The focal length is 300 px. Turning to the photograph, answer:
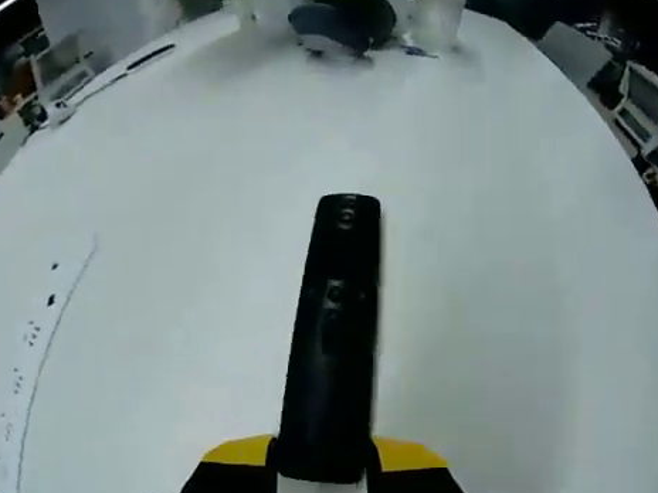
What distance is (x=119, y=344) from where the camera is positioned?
145 millimetres

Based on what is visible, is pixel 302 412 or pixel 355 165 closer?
pixel 302 412

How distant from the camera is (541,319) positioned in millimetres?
150

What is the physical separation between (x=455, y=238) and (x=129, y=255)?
22.6 cm

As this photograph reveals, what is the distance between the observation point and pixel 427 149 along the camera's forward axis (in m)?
0.236

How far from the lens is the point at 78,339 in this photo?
0.480 feet

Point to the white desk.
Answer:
(538, 250)

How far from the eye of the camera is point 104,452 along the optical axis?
0.350ft

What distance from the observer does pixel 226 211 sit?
7.84 inches

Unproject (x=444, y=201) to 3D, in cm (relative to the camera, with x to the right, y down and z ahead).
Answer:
(8.2, -3.3, 20.1)

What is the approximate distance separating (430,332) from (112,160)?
33.7 cm

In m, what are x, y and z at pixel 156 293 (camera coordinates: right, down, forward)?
(-0.108, 0.027, 0.165)

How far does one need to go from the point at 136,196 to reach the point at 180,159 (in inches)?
2.01

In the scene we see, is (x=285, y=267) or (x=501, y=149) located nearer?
(x=285, y=267)

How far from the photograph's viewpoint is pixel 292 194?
205 millimetres

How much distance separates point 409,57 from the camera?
1.216 feet

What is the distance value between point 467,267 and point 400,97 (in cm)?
21.0

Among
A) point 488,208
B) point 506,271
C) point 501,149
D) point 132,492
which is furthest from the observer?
point 501,149
